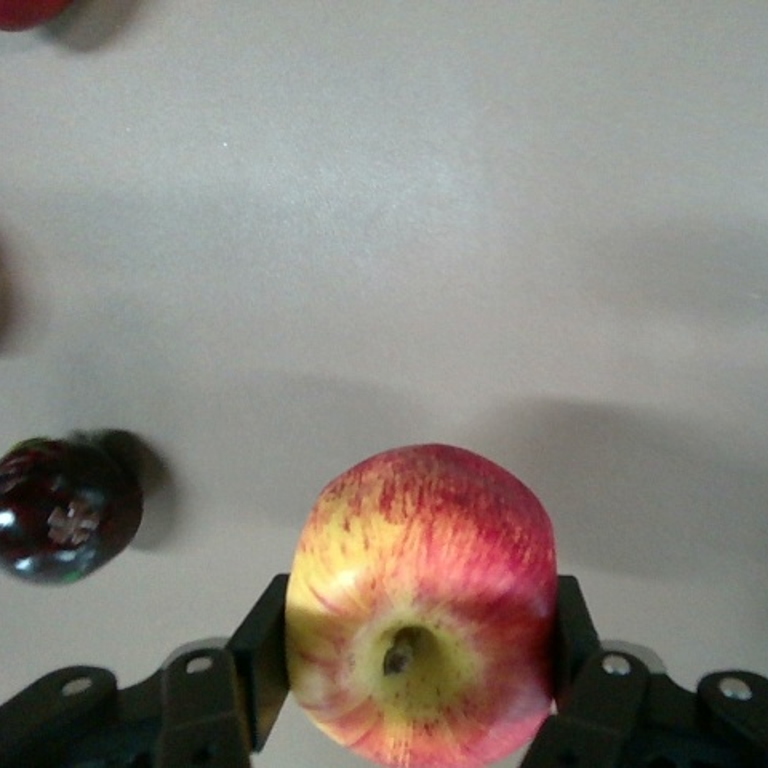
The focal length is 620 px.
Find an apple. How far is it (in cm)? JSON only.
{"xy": [423, 583], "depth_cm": 12.5}
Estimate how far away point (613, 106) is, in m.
0.215
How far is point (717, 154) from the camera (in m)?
0.212
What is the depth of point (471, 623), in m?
0.126
